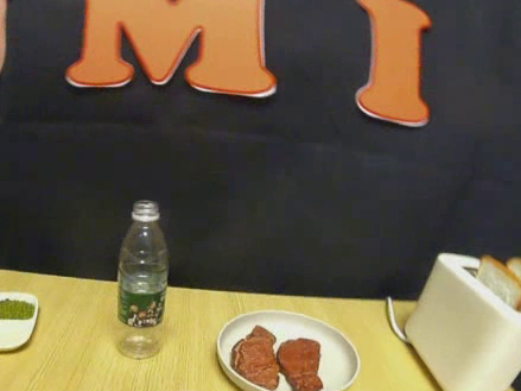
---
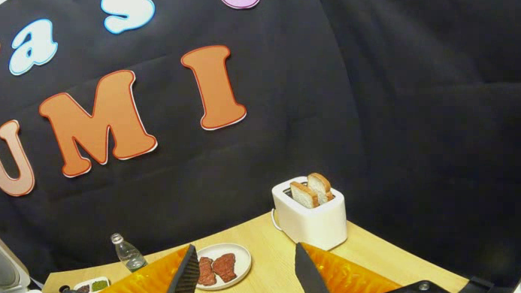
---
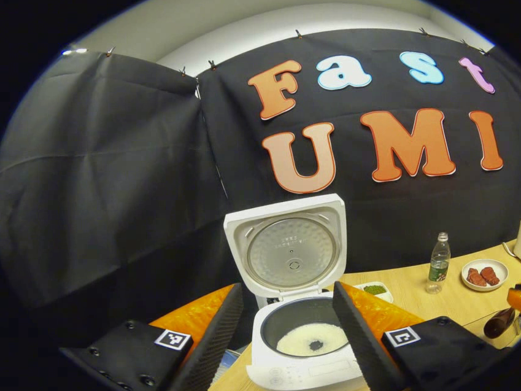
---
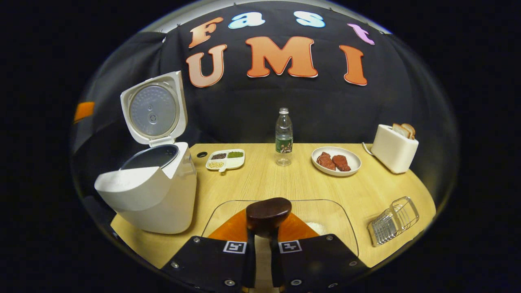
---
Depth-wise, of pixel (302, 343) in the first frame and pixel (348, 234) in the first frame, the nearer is pixel (302, 343) in the first frame.
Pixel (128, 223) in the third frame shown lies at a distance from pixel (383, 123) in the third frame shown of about 0.964 m.
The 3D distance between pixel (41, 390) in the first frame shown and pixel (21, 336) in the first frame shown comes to 0.128 m.
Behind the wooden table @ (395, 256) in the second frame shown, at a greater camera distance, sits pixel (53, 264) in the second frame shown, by 0.157 m.
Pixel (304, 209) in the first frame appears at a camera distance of 0.752 m.
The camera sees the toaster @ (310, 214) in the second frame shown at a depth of 0.531 m.
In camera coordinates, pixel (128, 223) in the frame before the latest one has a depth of 0.516 m.
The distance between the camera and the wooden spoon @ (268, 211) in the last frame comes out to 0.086 m.
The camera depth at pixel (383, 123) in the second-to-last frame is 0.585 m.
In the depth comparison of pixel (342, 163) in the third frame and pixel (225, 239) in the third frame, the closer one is pixel (342, 163) in the third frame.
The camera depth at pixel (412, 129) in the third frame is 0.530 m.
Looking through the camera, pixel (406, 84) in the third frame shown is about 0.498 m away.
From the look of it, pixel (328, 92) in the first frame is 0.698 m from the camera.
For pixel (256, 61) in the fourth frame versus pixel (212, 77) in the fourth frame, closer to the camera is pixel (256, 61) in the fourth frame.
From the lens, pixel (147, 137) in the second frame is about 0.703 m away.
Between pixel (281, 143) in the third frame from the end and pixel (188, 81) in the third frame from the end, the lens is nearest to pixel (188, 81) in the third frame from the end.
